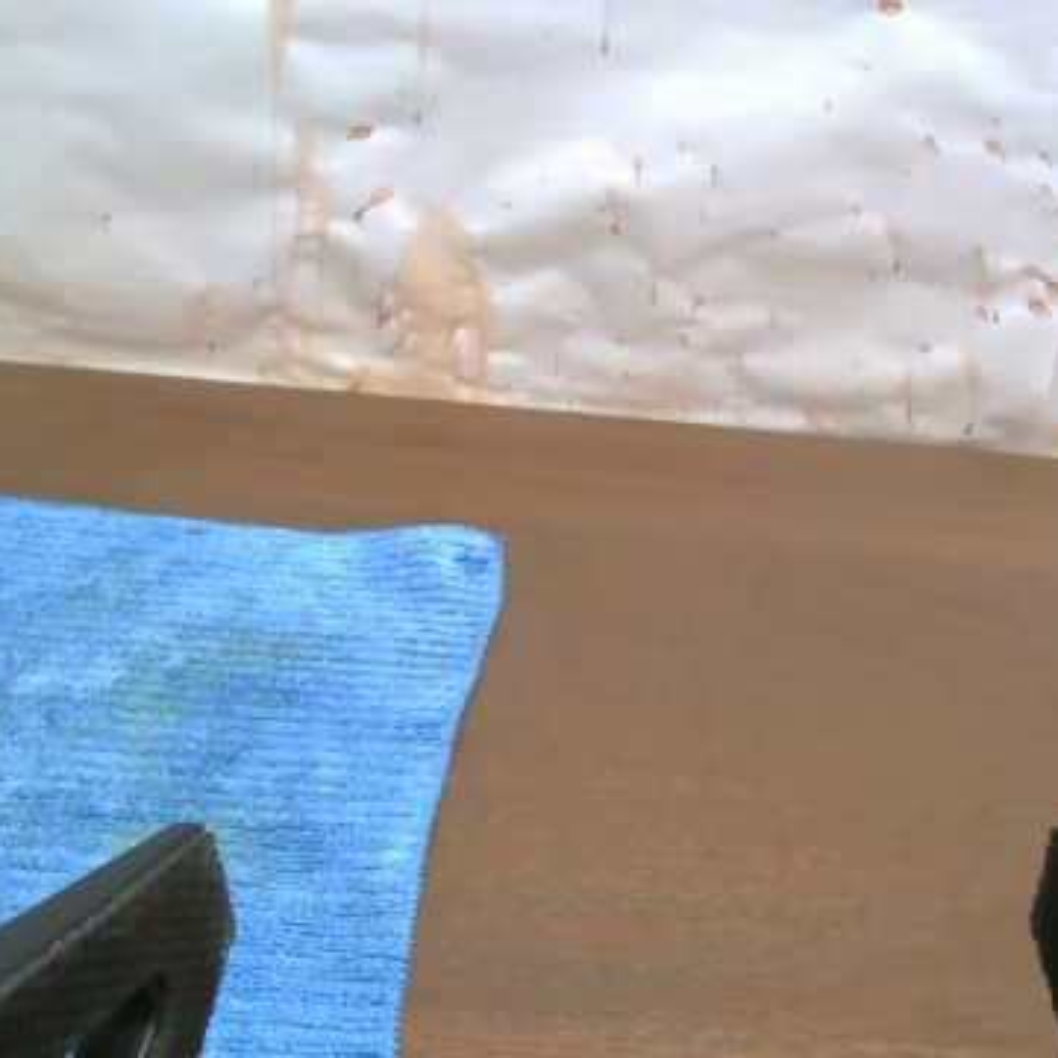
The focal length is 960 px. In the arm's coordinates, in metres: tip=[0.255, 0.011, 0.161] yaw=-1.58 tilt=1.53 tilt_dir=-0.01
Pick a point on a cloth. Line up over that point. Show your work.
Cloth: pixel (30, 680)
Spot straight below the gripper: below the image
Gap right in the image ≈ -0.217 m
Gap up in the image ≈ 0.205 m
Image right, in the arm's axes = (cos(yaw), sin(yaw)) = (cos(-1.58), sin(-1.58)) = (-0.009, -1.000)
Image up, in the arm's axes = (-sin(yaw), cos(yaw)) = (1.000, -0.009)
Move = gap right × image right + gap up × image up = -0.217 × (-0.009, -1.000) + 0.205 × (1.000, -0.009) = (0.207, 0.215) m
Target = tip + move = (0.255, 0.011) + (0.207, 0.215) = (0.462, 0.226) m
Distance to move = √(0.207² + 0.215²) = 0.298 m
Lined up before the move (within 0.02 m)? 0.298 ≥ 0.02, so no
